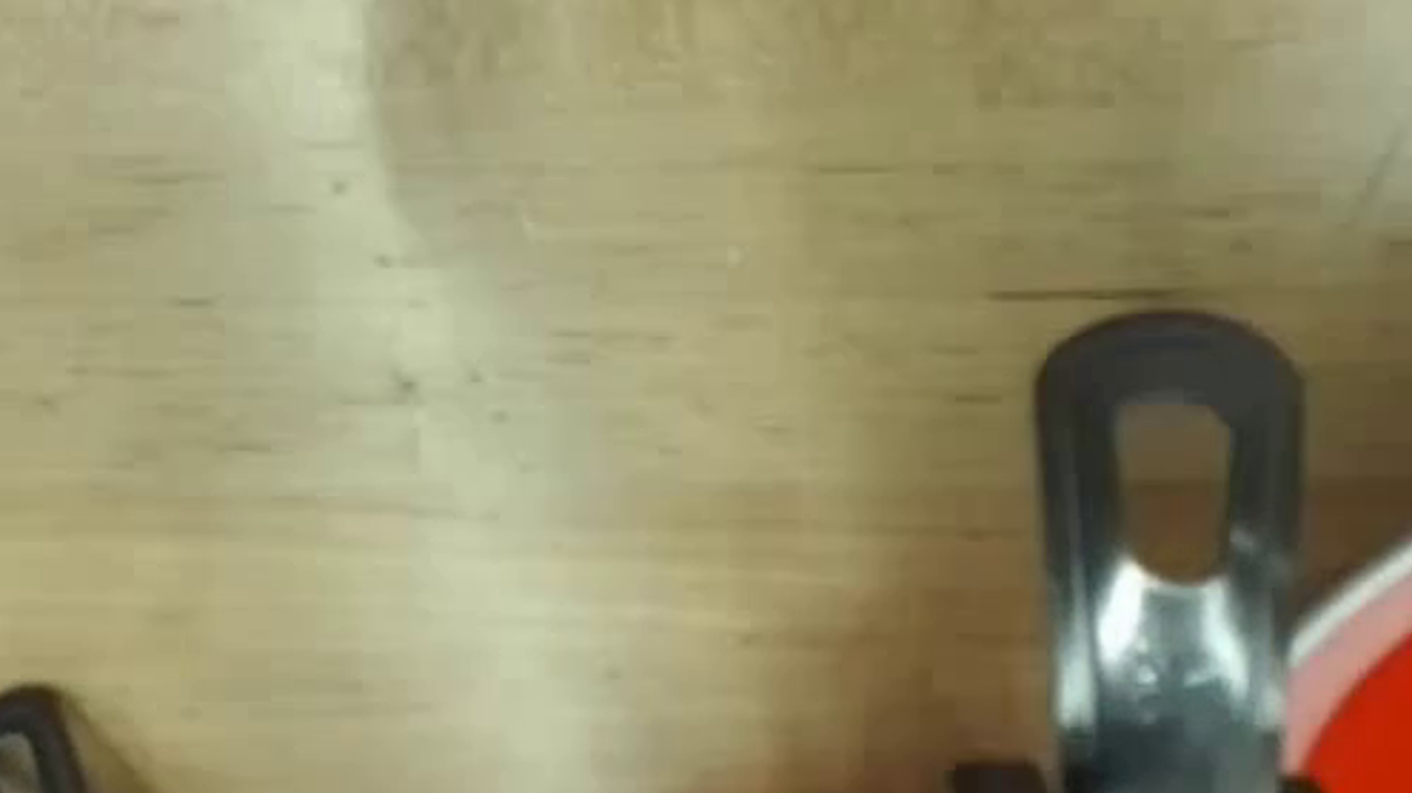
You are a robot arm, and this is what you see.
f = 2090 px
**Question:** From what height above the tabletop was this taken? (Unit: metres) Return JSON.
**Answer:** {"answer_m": 0.295}

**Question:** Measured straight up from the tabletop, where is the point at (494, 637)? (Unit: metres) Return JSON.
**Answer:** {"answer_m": 0.000}

